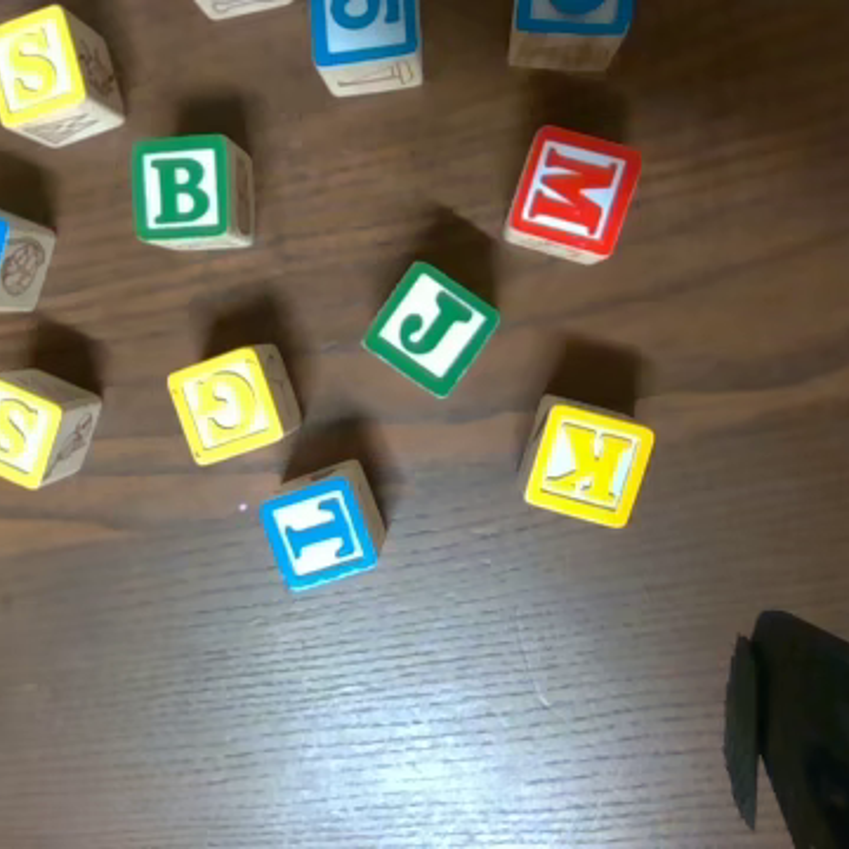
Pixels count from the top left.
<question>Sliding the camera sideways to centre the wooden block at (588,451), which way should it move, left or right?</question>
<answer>Right</answer>
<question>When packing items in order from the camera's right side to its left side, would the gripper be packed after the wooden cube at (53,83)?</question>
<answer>No</answer>
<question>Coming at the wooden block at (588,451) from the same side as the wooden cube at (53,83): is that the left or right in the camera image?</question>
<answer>Left</answer>
